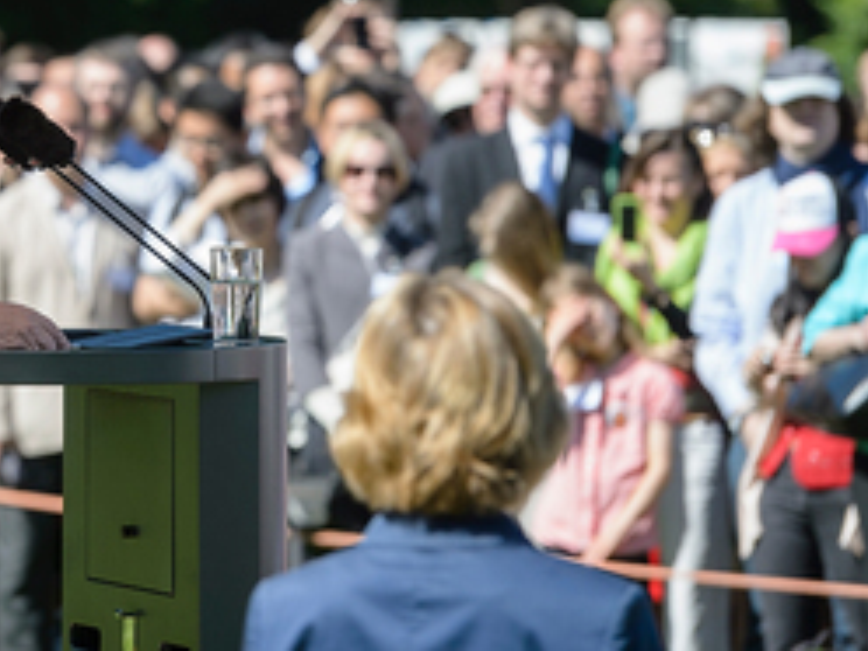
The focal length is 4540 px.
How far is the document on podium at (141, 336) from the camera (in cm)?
712.6
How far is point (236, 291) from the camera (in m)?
6.991
